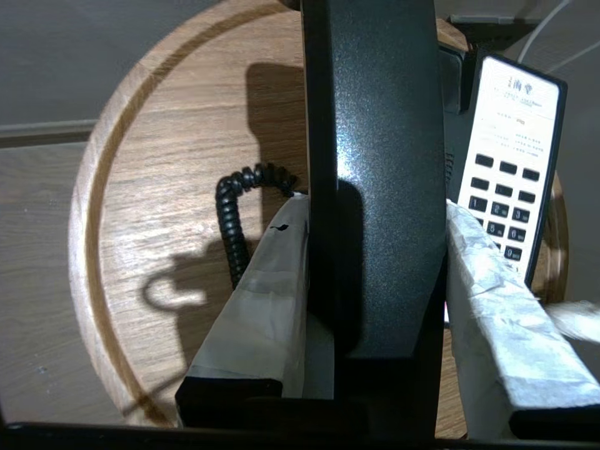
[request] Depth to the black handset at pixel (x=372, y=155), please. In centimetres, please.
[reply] 11.6 cm
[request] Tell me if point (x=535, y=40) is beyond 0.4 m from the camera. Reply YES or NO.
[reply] YES
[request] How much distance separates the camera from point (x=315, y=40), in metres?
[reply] 0.118 m
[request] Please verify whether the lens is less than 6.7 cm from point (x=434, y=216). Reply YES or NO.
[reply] NO
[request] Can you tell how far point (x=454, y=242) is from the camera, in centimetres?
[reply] 11.6 cm
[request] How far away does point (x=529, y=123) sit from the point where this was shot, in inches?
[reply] 11.3 in
